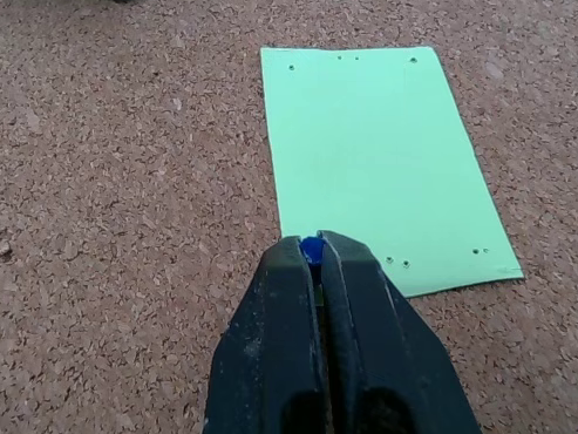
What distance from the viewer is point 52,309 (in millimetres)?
101

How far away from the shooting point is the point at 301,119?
0.416 ft

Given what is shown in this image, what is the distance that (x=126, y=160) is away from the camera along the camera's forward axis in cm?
11.9

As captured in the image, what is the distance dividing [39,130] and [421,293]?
4.26 inches

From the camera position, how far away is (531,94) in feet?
0.44

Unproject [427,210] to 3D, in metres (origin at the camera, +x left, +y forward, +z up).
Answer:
(-0.034, 0.115, 0.002)

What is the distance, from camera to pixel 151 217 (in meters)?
0.11

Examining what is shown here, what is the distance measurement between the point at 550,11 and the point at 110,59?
14.1 cm

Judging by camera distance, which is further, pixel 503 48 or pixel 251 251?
pixel 503 48

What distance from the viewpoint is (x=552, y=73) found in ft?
0.45

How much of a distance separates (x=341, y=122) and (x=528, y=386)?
0.08 metres

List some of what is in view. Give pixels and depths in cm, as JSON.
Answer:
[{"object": "note", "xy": [376, 160], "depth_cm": 12.1}, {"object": "blue pin", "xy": [307, 252], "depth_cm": 9.4}]

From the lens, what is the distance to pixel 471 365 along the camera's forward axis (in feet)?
0.33

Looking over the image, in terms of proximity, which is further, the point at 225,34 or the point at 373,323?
the point at 225,34

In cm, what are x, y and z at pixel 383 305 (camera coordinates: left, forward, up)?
(-1.4, 7.2, -1.3)

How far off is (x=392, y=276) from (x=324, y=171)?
3.1 centimetres

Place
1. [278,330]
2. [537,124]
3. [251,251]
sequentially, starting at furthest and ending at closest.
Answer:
[537,124] > [251,251] > [278,330]

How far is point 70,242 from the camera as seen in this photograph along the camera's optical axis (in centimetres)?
10.8
